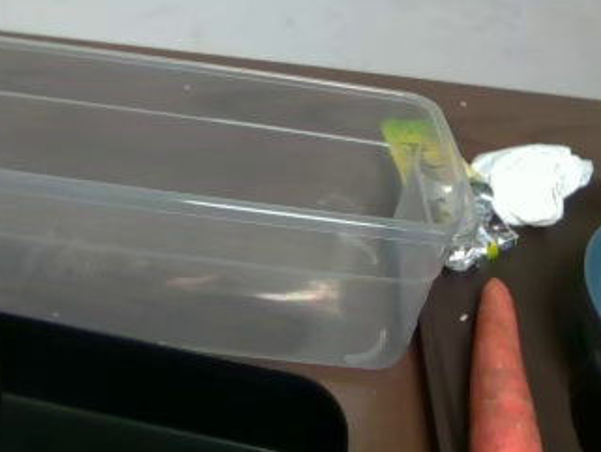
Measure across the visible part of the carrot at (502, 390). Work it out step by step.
True size ≈ 2.6 cm
Endpoints: (470, 390), (528, 390)
Apparent size = 528 - 470 = 58 px
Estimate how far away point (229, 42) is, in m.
0.602
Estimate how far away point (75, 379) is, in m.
0.254
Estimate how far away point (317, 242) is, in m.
0.249
